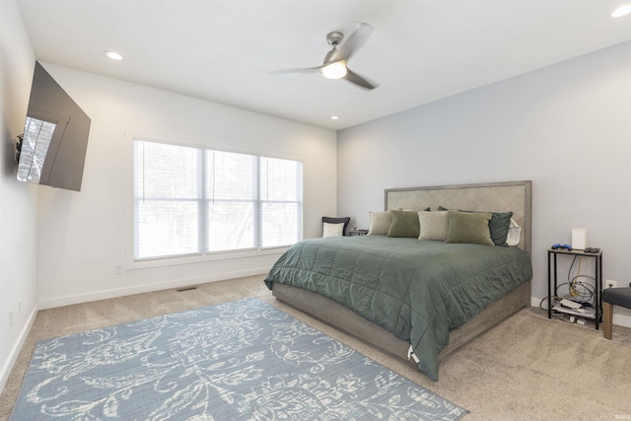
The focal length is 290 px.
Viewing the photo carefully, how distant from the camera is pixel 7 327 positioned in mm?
2037

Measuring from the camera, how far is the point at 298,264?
321 cm

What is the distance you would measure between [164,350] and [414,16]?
3.44 m

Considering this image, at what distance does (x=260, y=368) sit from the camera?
2.11m

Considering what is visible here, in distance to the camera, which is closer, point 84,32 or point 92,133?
point 84,32

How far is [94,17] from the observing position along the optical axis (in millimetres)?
2504

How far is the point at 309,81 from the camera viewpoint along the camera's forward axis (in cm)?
372

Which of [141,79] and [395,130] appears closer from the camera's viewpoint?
[141,79]

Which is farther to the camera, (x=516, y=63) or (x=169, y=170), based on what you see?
(x=169, y=170)

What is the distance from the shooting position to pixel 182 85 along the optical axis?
153 inches

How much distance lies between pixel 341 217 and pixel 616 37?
431 centimetres

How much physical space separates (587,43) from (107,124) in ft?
17.5

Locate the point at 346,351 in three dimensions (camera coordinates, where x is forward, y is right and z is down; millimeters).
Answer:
(2342, 248, 1126)

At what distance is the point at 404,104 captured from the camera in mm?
4547

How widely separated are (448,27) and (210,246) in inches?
159

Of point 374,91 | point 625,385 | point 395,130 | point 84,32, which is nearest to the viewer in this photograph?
point 625,385

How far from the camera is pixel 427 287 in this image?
2039 millimetres

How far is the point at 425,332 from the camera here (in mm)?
1932

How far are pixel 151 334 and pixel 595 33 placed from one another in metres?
4.91

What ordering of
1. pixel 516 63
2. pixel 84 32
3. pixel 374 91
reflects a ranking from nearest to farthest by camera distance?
pixel 84 32
pixel 516 63
pixel 374 91

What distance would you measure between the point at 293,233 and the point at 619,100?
4561 mm

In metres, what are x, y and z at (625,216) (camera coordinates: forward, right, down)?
(2.86, 3.02, 0.06)

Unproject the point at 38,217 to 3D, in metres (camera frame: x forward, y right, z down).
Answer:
(3.25, -3.07, 0.08)
